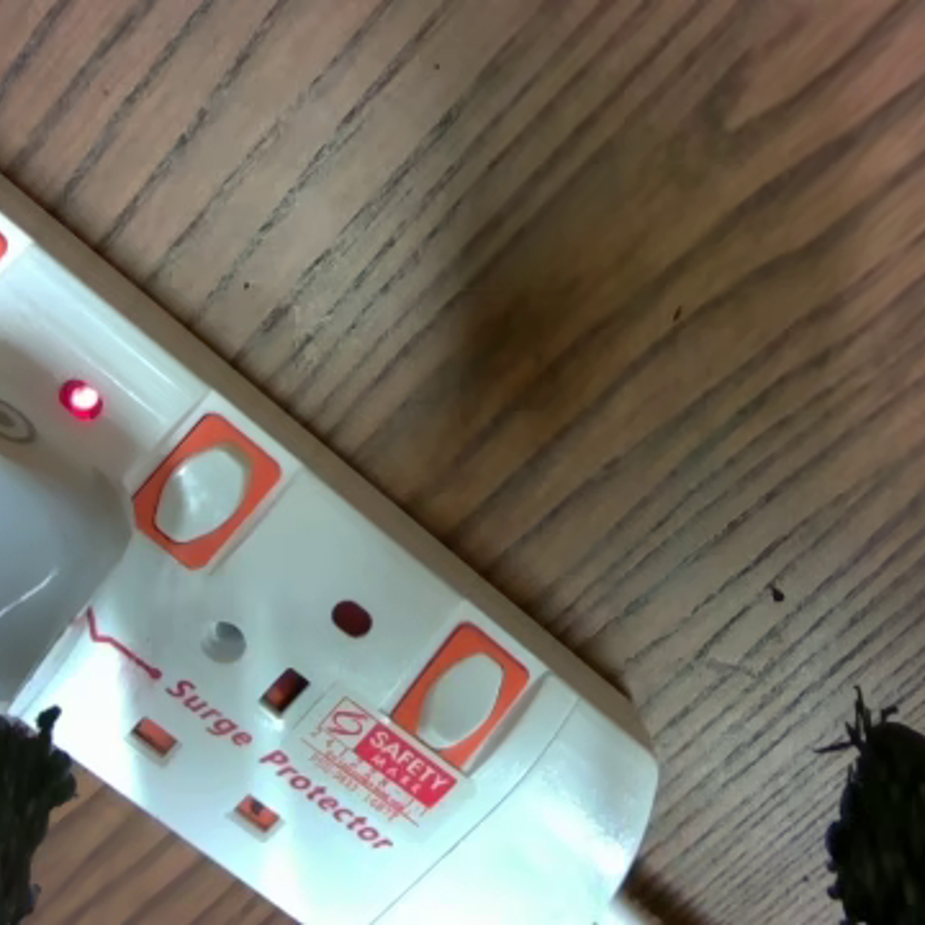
Aligning with the small red light at (80, 396). Lateral correction? Vertical correction?
58 mm to the left / 26 mm up
80 mm forward along the gripper axis — would that still leave it short of the small red light at (80, 396)? Return a boolean.
False
Is the white socket strip less than 20 mm from where the fingers end? Return a boolean.
False
